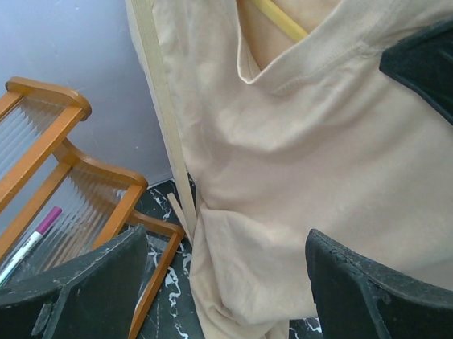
Would the gripper have to move left or right to meet the pink marker at x=43, y=226?

left

Give the depth of the pink marker at x=43, y=226 relative to the camera. (in mm)

419

